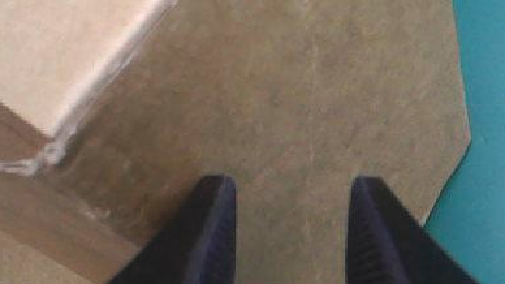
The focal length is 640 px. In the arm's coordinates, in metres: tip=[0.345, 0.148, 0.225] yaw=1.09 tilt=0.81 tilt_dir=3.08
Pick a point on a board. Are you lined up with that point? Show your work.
Board: at (300, 71)
Going straight down, the gripper lands at: (431, 263)
Error right in the picture ≈ 0.004 m
Error up in the picture ≈ 0.028 m
Picture right, in the arm's axes = (cos(yaw), sin(yaw)) = (cos(1.09), sin(1.09)) = (0.462, 0.887)
Picture up, in the arm's axes = (-sin(yaw), cos(yaw)) = (-0.887, 0.462)
Move = error right × picture right + error up × picture up = 0.004 × (0.462, 0.887) + 0.028 × (-0.887, 0.462) = (-0.023, 0.016) m
New position = tip + move = (0.345, 0.148) + (-0.023, 0.016) = (0.322, 0.164) m
Distance to move = √((-0.023)² + 0.016²) = 0.028 m
Lined up (within 0.02 m)? 0.028 ≥ 0.02, so no
